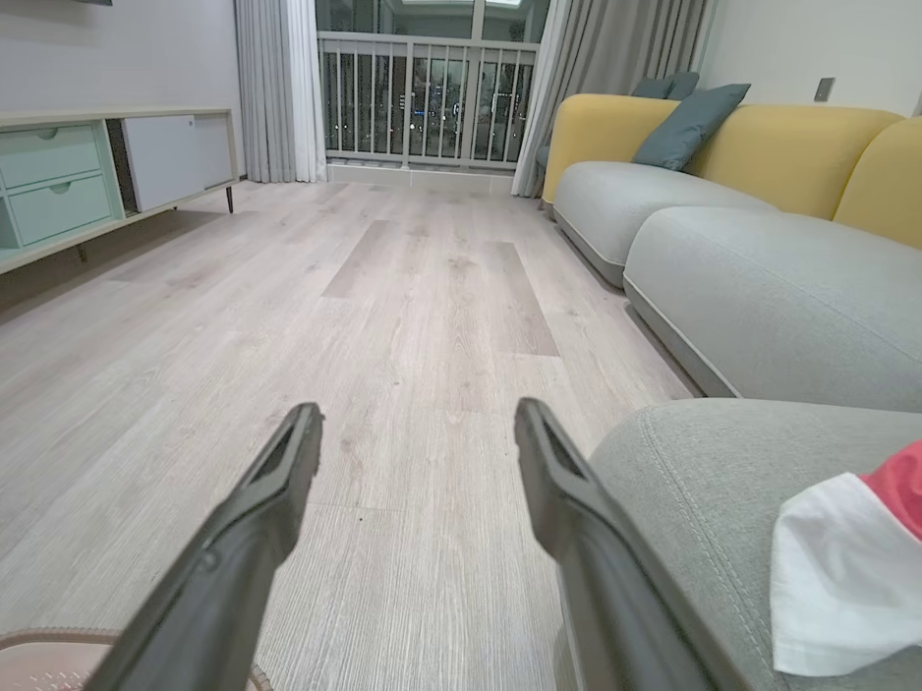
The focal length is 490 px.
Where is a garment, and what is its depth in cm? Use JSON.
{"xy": [916, 548], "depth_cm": 22.8}
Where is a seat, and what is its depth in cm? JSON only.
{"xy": [699, 475], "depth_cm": 37.6}
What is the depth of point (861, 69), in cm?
191.8
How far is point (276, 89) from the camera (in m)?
3.333
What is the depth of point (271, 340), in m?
1.346
